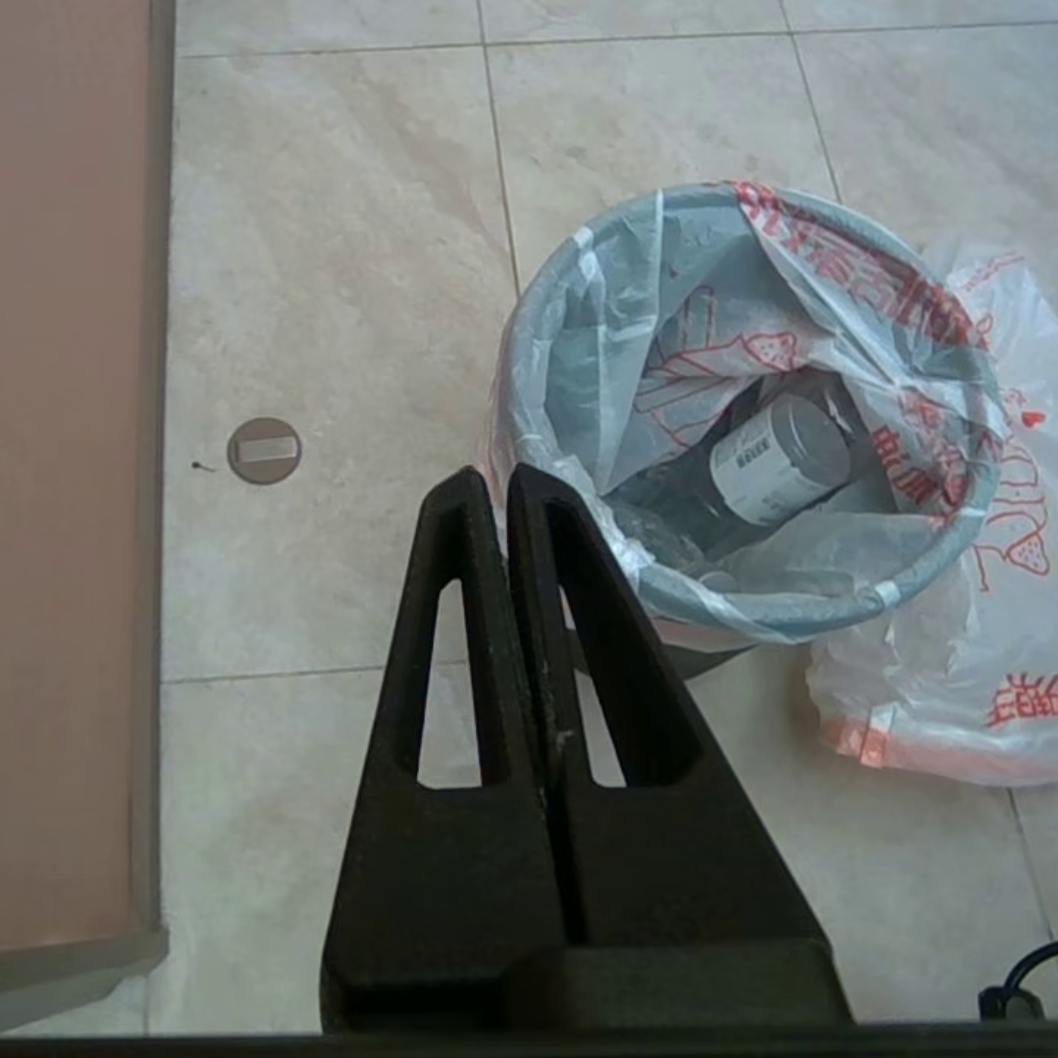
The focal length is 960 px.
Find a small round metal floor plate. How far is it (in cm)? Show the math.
Pixel: (266, 443)
Edges: (227, 451), (300, 451)
Apparent size = 300 − 227 = 73 px
True size ≈ 5.8 cm
Distance from the camera = focal length × true size / apparent size = 960 × 5.8 / 73 = 76.3 cm
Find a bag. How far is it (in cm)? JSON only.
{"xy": [1055, 663], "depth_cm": 61.2}
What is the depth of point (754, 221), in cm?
52.6
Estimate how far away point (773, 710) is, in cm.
70.9
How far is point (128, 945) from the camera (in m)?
0.57
